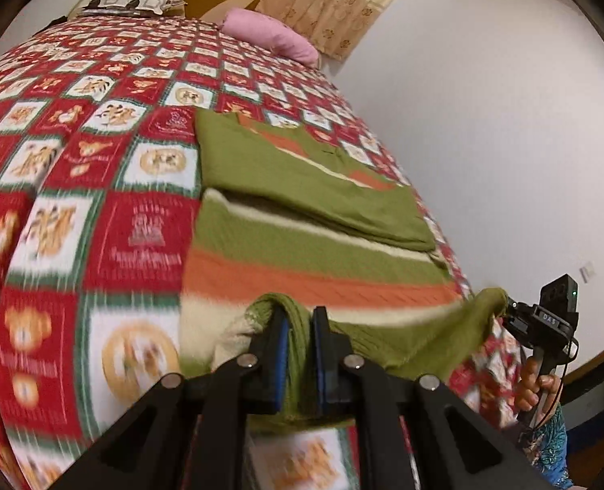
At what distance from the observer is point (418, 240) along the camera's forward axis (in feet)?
1.19

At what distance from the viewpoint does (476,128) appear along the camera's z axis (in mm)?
1108

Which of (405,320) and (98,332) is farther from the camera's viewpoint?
(405,320)

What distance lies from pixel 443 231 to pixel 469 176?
37.9 cm

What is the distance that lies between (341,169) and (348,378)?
0.37 m

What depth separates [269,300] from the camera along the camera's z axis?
120 millimetres

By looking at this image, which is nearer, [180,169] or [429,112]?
[180,169]

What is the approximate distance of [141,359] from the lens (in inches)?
4.31

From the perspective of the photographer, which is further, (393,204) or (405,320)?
(393,204)

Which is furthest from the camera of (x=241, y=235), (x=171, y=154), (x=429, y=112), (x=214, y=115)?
(x=429, y=112)

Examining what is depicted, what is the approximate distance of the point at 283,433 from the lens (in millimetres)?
124

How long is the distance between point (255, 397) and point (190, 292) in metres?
0.09

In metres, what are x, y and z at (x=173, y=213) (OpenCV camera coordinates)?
(-0.104, -0.026, 0.181)

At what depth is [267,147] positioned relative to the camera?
0.30 meters

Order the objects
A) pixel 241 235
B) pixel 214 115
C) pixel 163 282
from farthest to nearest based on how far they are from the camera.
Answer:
pixel 214 115 → pixel 241 235 → pixel 163 282

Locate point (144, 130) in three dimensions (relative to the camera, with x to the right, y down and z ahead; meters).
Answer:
(-0.181, -0.134, 0.221)

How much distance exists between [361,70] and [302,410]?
2120mm

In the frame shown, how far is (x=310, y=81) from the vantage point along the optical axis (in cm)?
81.1

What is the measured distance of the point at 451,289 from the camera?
0.34m

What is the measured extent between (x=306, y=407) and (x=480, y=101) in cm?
177.8

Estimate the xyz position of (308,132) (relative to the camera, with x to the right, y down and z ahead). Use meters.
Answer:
(0.011, -0.201, 0.409)

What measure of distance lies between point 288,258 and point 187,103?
285 mm

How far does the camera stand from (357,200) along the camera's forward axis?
1.150 ft
